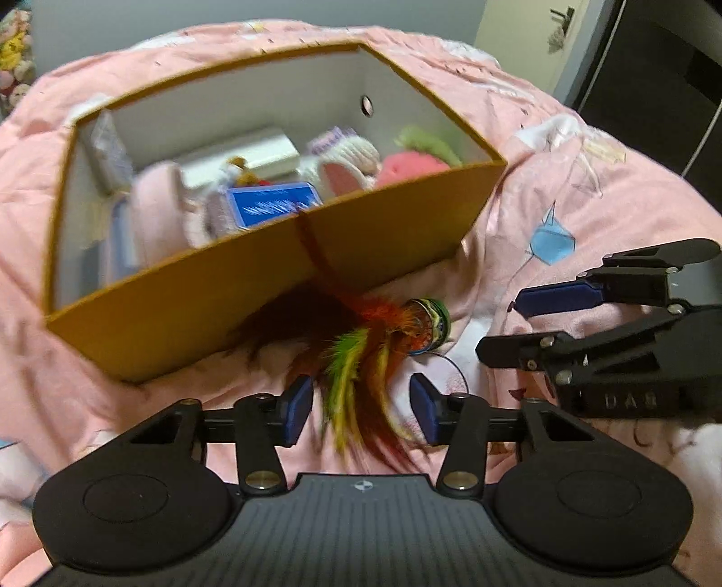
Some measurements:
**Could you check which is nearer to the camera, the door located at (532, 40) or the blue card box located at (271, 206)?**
The blue card box is closer.

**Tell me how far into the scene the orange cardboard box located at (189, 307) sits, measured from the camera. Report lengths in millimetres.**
The depth is 165 mm.

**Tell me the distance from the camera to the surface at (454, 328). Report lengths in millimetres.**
I'd estimate 254 mm.

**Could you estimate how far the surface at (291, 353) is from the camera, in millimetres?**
I'd estimate 226 mm.

